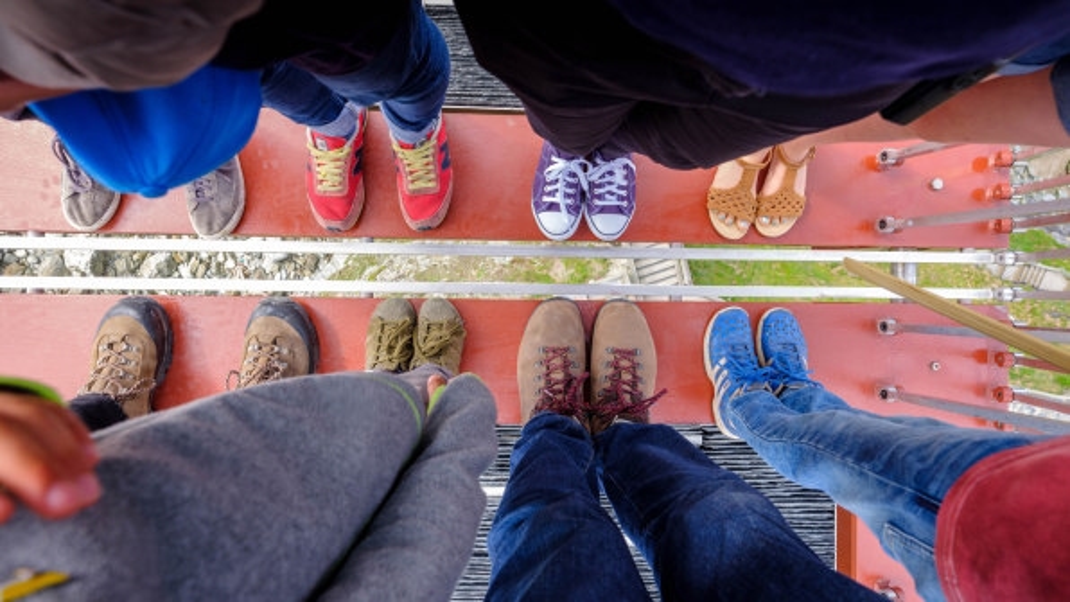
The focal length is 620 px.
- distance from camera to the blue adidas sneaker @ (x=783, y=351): 115.2 centimeters
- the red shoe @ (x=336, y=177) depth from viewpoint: 108.3 centimeters
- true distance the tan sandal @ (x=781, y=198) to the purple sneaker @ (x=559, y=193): 40.8 centimeters
